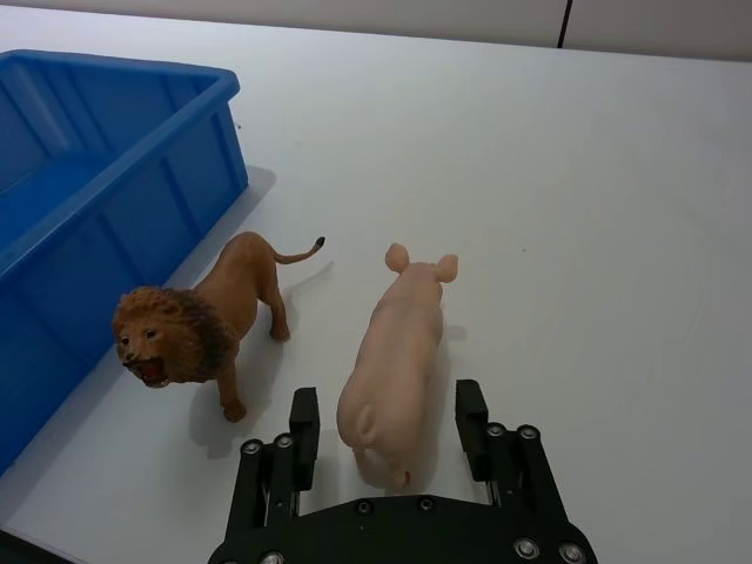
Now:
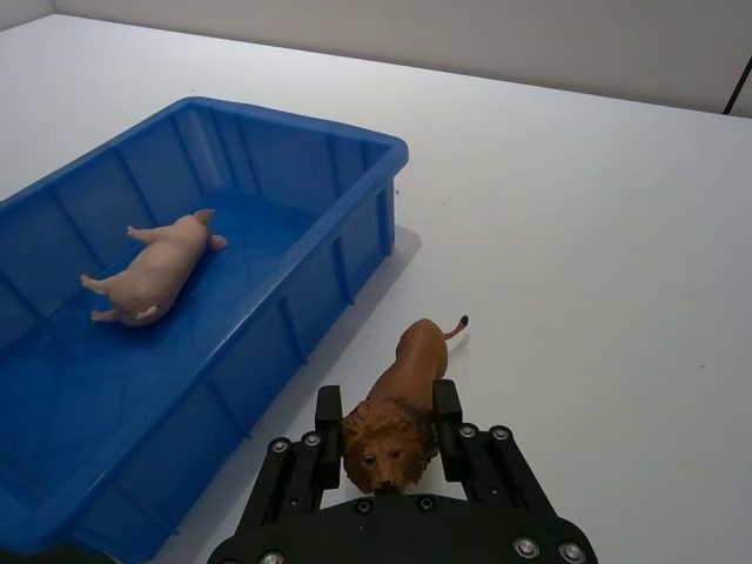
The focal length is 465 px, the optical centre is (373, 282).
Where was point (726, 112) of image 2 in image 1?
[559, 45]
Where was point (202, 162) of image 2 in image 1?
[41, 123]
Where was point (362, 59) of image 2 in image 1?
[223, 24]
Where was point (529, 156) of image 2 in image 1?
[382, 96]
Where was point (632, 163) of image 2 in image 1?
[475, 93]
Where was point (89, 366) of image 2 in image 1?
out of view
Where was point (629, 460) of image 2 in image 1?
[460, 331]
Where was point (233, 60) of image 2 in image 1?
[85, 33]
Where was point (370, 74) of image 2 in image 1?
[231, 37]
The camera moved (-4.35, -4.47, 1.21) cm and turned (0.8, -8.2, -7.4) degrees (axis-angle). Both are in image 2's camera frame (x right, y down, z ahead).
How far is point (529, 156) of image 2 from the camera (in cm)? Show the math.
Match in image 1: (382, 96)
Lens distortion: small
Without the rotation = (382, 96) rotated by (-0.8, 8.2, 7.4) degrees = (473, 107)
Shift in x = 473 - 529 = -56 px
Pixels from centre = 473 - 373 = 100 px
Depth = (focal length × move right - pixels from centre × move ahead) / shift = (465 × (-4.35) - 100 × 1.21) / (-56) = (-2022.75 - 121) / (-56) = -2143.75 / (-56) = 38.3 cm
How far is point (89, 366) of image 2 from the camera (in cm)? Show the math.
Match in image 1: out of view, so can't triangulate
Depth ≈ 25.2 cm
